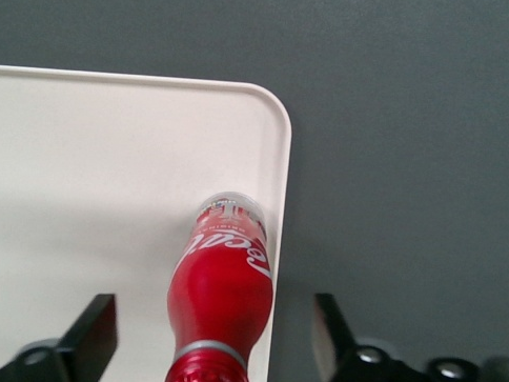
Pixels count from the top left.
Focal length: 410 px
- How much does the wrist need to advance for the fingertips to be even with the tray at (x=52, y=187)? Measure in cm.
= 14.0
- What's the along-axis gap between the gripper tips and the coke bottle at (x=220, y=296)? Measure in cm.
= 0.7
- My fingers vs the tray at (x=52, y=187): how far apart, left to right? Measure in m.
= 0.123 to the left
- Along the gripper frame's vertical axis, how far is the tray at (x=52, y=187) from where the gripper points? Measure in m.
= 0.021 up
